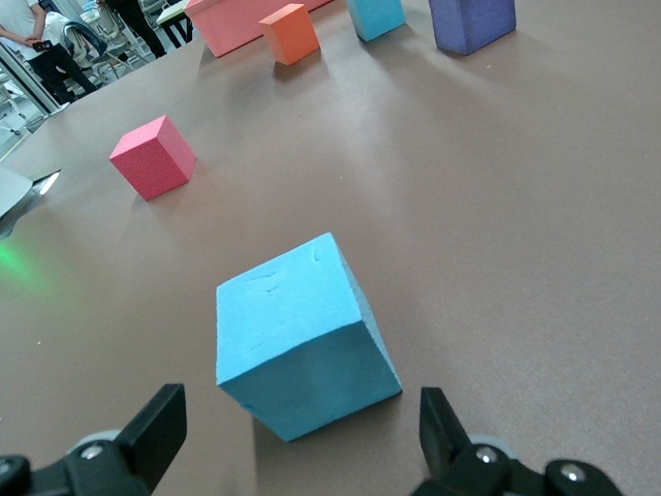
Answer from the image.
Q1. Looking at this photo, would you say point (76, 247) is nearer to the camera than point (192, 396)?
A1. no

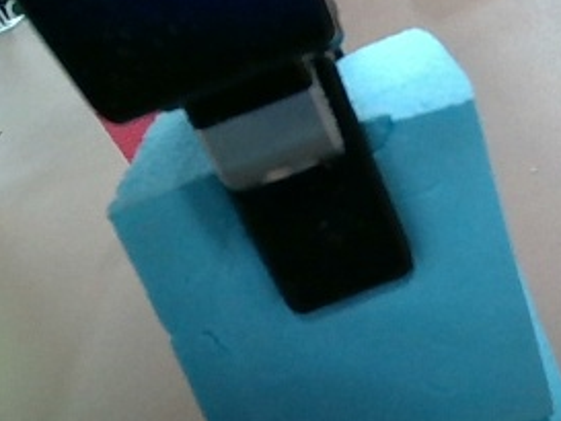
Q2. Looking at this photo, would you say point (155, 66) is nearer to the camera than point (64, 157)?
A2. yes

